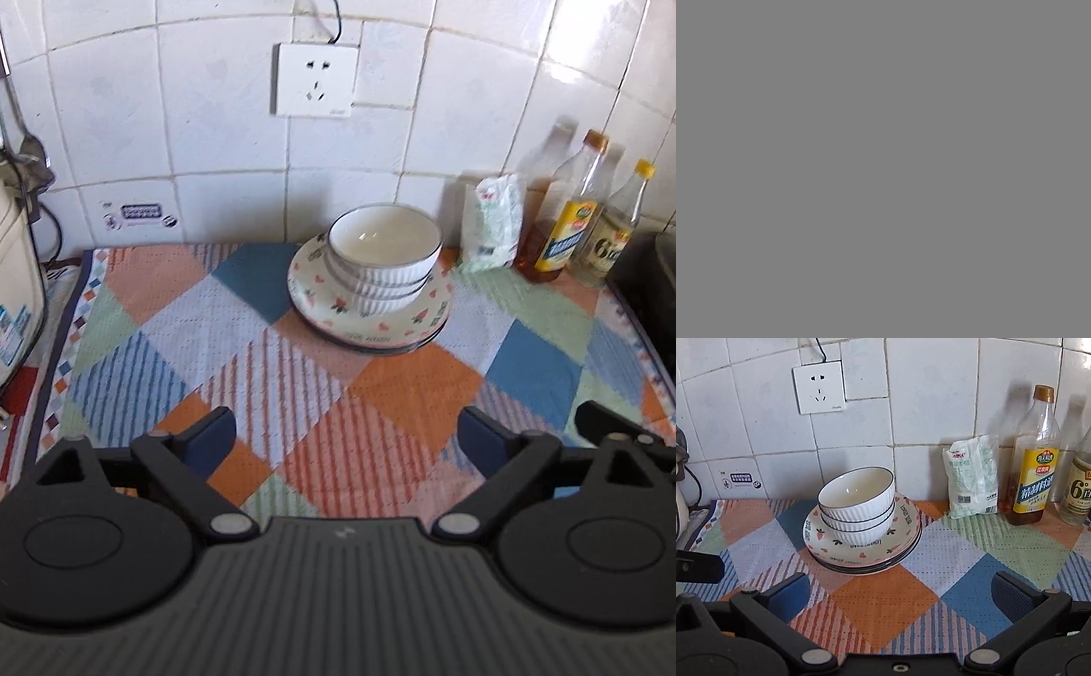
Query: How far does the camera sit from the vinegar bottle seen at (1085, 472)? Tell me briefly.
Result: It's about 42.0cm away.
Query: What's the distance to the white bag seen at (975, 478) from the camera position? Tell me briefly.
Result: Approximately 49.2cm.
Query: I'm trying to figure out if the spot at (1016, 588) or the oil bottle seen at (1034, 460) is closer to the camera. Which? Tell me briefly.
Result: the spot at (1016, 588)
